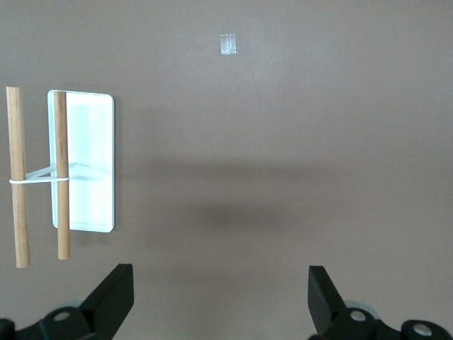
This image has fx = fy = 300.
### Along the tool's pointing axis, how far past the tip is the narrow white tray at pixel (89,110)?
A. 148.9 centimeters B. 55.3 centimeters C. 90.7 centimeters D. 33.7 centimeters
D.

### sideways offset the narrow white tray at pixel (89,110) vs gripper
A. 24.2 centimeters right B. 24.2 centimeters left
B.

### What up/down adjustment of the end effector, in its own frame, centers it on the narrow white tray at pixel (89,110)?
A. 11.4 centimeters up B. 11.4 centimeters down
A.

